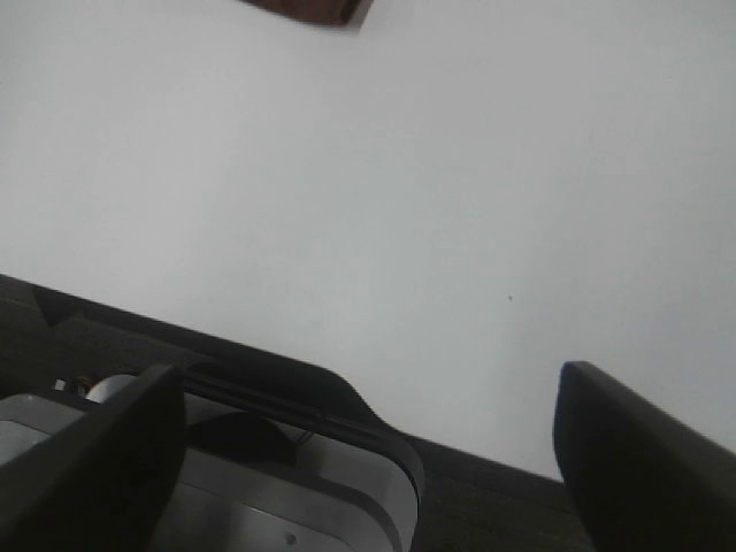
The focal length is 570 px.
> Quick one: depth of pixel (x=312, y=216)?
39.7 centimeters
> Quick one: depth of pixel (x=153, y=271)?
41.6 centimeters
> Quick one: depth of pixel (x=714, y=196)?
34.9 centimeters
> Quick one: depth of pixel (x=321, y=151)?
39.9 centimeters
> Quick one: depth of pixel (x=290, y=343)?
39.3 centimeters
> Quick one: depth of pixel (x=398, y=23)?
39.4 centimeters
